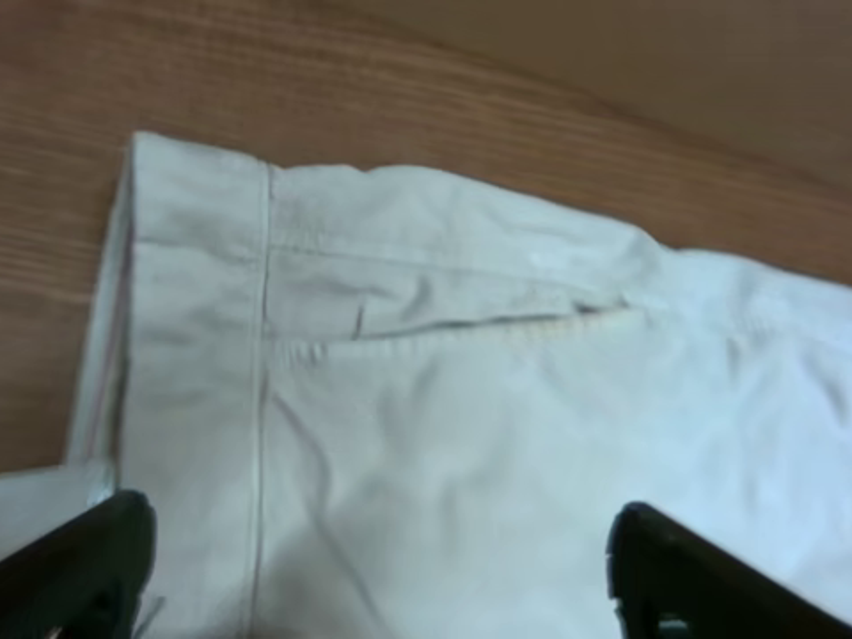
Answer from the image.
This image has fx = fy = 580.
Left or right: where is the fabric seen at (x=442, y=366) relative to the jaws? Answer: right
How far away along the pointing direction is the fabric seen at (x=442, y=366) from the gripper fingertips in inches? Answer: 4.9
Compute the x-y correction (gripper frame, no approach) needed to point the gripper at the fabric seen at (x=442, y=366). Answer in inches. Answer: right 0.9 and down 1.7
